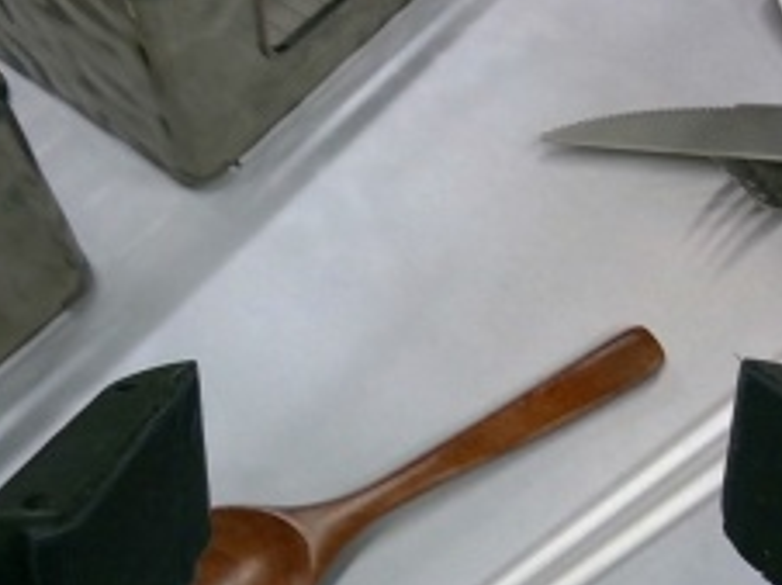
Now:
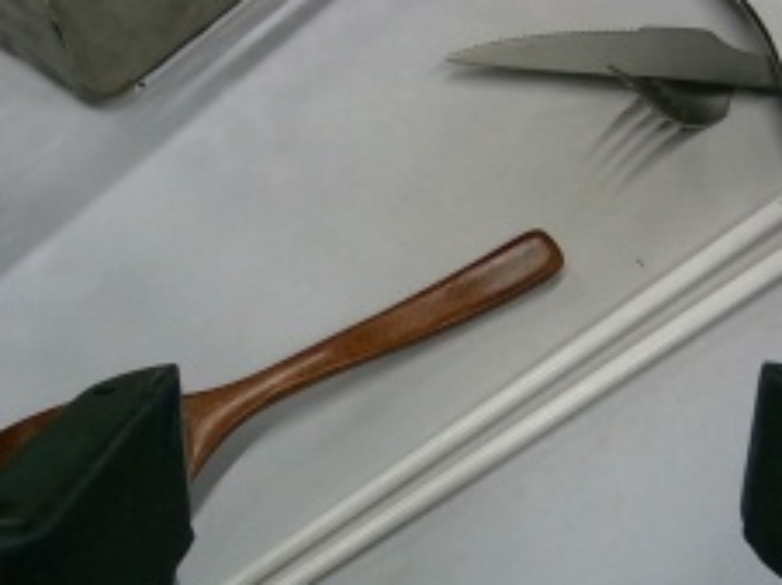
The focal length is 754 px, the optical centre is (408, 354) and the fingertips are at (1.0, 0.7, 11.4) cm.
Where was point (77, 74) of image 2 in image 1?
[178, 159]
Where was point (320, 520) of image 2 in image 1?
out of view
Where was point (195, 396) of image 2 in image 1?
[310, 508]
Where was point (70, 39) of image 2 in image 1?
[177, 132]
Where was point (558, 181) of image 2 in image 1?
[655, 269]
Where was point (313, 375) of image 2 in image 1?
[423, 484]
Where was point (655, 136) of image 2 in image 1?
[750, 220]
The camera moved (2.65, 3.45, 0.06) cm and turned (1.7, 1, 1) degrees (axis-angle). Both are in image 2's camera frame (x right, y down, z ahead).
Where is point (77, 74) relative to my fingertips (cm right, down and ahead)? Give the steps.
Match in image 1: (178, 159)
Lens distortion: small
With the camera's turn undone = (178, 159) rotated by (-1.7, -1, -1) degrees = (162, 186)
Disparity in y = 186 - 74 = 112 px
Pixels from centre = 186 - 354 = -168 px
Depth = (focal length × move down - pixels from centre × move ahead) / disparity = (754 × 3.45 - (-168) × 0.06) / 112 = (2601.3 - (-10.08)) / 112 = 2611.38 / 112 = 23.3 cm
Right of the camera = (x - centre x) × depth / focal length = (77 - 408) × 23.3 / 754 = -10.2 cm
Down from the camera = (y - centre y) × depth / focal length = (74 - 354) × 23.3 / 754 = -8.7 cm
Offset = (right, down, depth) - fingertips = (-10.2, -8.7, 23.3) - (1.0, 0.7, 11.4) = (-11.2, -9.4, 11.9) cm
Between the fingers? no
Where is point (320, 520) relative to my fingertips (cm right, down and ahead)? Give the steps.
Match in image 1: out of view, so can't triangulate
Estimated depth ≈ 18.8 cm
Right of the camera = (x - centre x) × depth / focal length = (320 - 408) × 18.8 / 754 = -2.2 cm
Down from the camera = (y - centre y) × depth / focal length = (520 - 354) × 18.8 / 754 = 4.1 cm
Offset = (right, down, depth) - fingertips = (-2.2, 4.1, 18.8) - (1.0, 0.7, 11.4) = (-3.2, 3.4, 7.4) cm
Between the fingers? no
